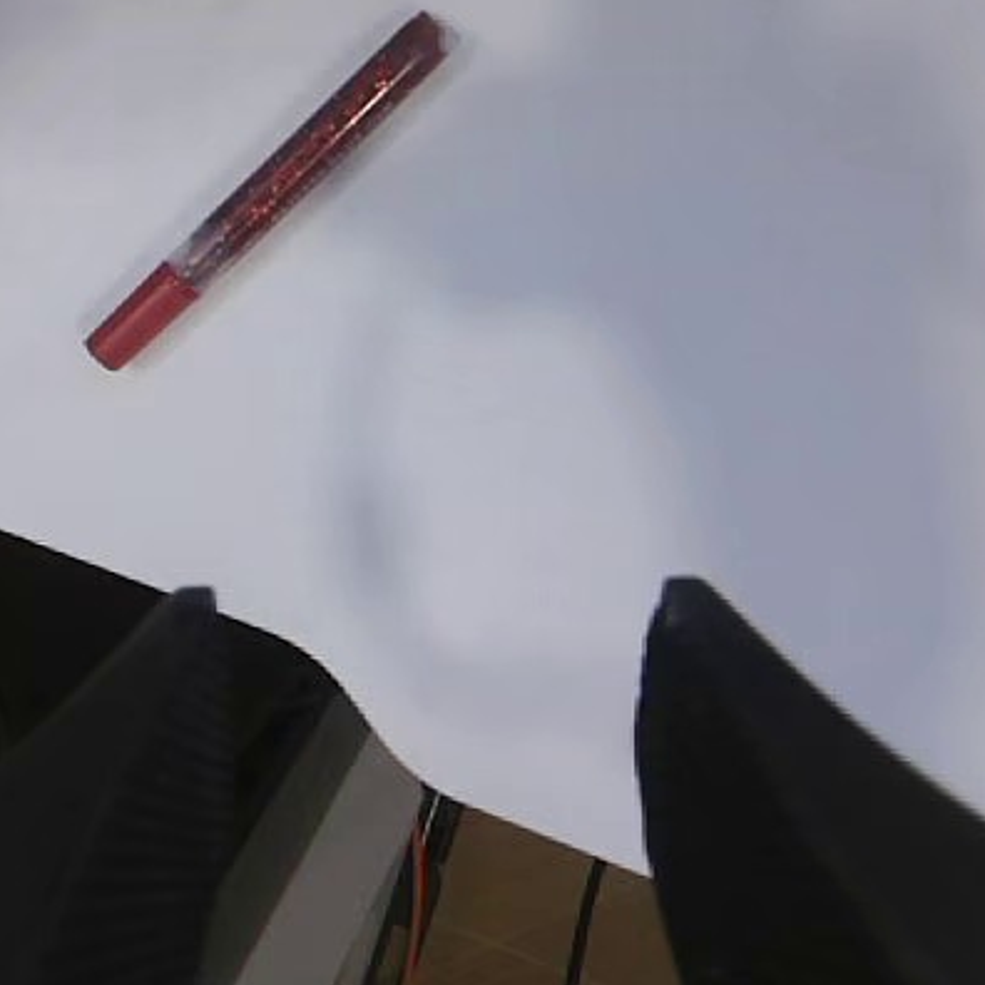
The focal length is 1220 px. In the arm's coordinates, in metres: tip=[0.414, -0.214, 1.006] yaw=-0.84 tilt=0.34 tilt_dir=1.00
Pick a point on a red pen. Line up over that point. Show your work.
Red pen: at (414, 53)
Where the gripper would land: (485, 371)
Error right in the picture ≈ -0.019 m
Error up in the picture ≈ 0.085 m
Picture right, in the arm's axes = (cos(yaw), sin(yaw)) = (cos(-0.84), sin(-0.84)) = (0.667, -0.745)
Picture up, in the arm's axes = (-sin(yaw), cos(yaw)) = (0.745, 0.667)
Move = error right × picture right + error up × picture up = -0.019 × (0.667, -0.745) + 0.085 × (0.745, 0.667) = (0.051, 0.071) m
Target = tip + move = (0.414, -0.214) + (0.051, 0.071) = (0.465, -0.143) m
Distance to move = √(0.051² + 0.071²) = 0.087 m
Lined up before the move (within 0.02 m)? 0.087 ≥ 0.02, so no
